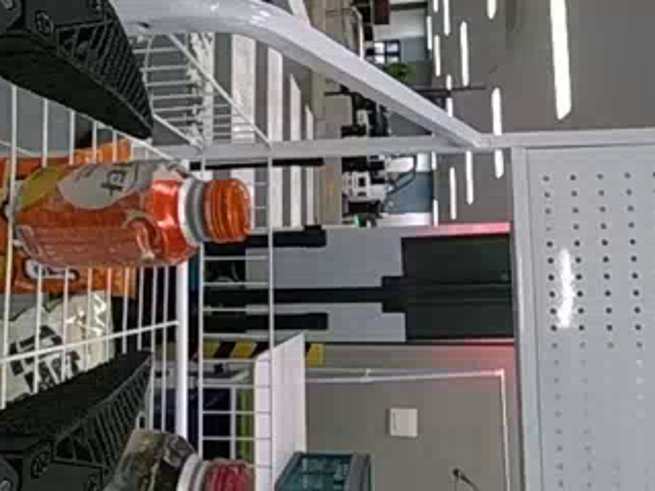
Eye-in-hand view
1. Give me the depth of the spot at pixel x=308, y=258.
Approximately 2.14 metres
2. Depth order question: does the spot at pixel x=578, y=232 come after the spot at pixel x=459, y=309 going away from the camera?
No
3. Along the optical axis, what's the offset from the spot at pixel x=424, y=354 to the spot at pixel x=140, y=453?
Approximately -1.77 metres
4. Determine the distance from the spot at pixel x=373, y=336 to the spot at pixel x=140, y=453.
Approximately 1.87 metres
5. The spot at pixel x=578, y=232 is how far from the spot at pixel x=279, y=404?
Approximately 1.05 metres
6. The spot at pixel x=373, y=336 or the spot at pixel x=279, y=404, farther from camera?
The spot at pixel x=373, y=336
